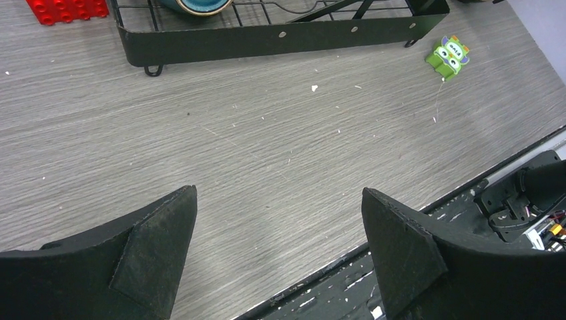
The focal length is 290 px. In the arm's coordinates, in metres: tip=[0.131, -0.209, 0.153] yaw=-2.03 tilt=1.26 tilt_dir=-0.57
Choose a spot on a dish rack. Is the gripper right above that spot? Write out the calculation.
Dish rack: at (260, 27)
Where the gripper would land: (233, 231)
Error right in the picture ≈ 0.004 m
Error up in the picture ≈ 0.185 m
Picture right, in the arm's axes = (cos(yaw), sin(yaw)) = (cos(-2.03), sin(-2.03)) = (-0.443, -0.896)
Picture up, in the arm's axes = (-sin(yaw), cos(yaw)) = (0.896, -0.443)
Move = error right * picture right + error up * picture up = 0.004 * (-0.443, -0.896) + 0.185 * (0.896, -0.443) = (0.164, -0.086) m
Goal = tip + move = (0.131, -0.209) + (0.164, -0.086) = (0.295, -0.295) m
Length of the move = sqrt(0.164^2 + (-0.086)^2) = 0.185 m
Lined up (within 0.02 m)? 0.185 >= 0.02, so no
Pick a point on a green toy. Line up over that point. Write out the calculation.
Green toy: at (446, 58)
Where the gripper would land: (233, 231)
Error right in the picture ≈ 0.300 m
Error up in the picture ≈ 0.262 m
Picture right, in the arm's axes = (cos(yaw), sin(yaw)) = (cos(-2.03), sin(-2.03)) = (-0.443, -0.896)
Picture up, in the arm's axes = (-sin(yaw), cos(yaw)) = (0.896, -0.443)
Move = error right * picture right + error up * picture up = 0.300 * (-0.443, -0.896) + 0.262 * (0.896, -0.443) = (0.102, -0.385) m
Goal = tip + move = (0.131, -0.209) + (0.102, -0.385) = (0.233, -0.594) m
Length of the move = sqrt(0.102^2 + (-0.385)^2) = 0.398 m
Lined up before the move (within 0.02 m)? 0.398 >= 0.02, so no
